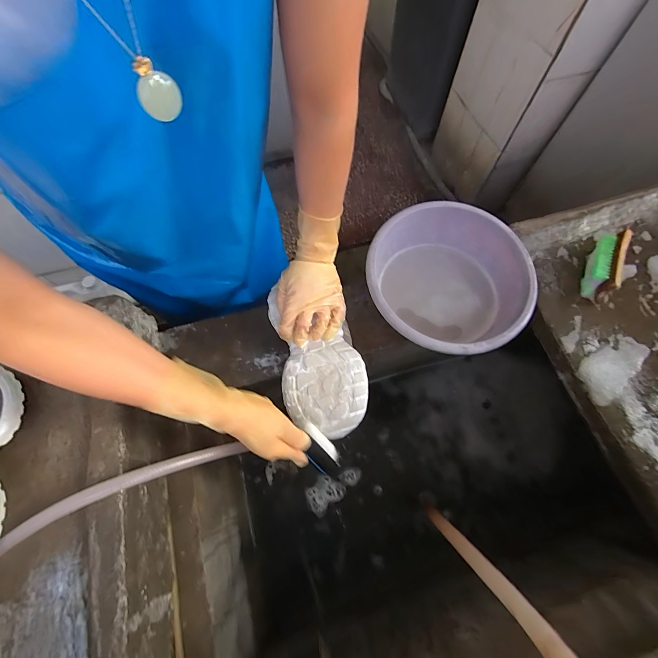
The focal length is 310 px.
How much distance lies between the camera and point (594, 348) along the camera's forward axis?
1.623ft

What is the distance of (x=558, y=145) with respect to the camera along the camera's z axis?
1.075 metres

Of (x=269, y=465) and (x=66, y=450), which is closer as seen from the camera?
(x=66, y=450)

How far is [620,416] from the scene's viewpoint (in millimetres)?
459

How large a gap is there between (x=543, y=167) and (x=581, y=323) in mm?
926

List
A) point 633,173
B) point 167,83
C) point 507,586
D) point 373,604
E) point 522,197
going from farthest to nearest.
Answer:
point 522,197 > point 633,173 > point 373,604 > point 507,586 > point 167,83

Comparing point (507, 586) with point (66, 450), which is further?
point (66, 450)

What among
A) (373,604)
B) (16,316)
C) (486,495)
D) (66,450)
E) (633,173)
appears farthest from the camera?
(633,173)

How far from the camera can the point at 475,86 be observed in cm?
119.5

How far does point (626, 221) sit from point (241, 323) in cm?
72.2

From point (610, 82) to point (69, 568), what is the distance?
156.9 centimetres

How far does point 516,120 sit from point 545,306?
0.913m

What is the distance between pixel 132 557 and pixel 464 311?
22.63 inches

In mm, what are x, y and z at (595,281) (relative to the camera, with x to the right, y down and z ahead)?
(429, -76, 503)

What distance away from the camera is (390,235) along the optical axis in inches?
21.08

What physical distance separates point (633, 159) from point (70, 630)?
1523mm

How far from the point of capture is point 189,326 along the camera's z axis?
1.838 feet

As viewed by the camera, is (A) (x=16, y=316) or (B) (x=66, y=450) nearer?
(A) (x=16, y=316)

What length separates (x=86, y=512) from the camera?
34.9 centimetres

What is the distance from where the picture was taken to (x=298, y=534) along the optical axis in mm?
685

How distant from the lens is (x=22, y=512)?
0.354 metres

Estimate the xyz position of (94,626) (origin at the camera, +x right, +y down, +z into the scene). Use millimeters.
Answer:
(-234, 297, 312)

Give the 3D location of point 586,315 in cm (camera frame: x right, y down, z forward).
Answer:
(42.3, -2.2, 51.4)
